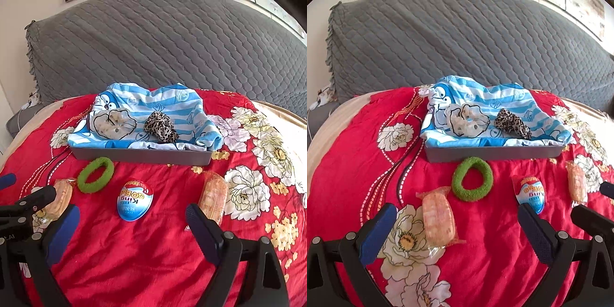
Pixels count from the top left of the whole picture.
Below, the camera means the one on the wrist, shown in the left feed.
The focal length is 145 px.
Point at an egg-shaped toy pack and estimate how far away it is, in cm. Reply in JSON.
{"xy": [135, 200], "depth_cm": 19.9}
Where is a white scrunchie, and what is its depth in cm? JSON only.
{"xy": [114, 122], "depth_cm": 35.2}
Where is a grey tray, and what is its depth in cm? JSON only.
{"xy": [142, 157], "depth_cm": 27.8}
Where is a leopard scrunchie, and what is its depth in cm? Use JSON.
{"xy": [159, 127], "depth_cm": 28.7}
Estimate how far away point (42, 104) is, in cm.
73.4
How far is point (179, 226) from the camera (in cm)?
18.9
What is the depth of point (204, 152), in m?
0.23
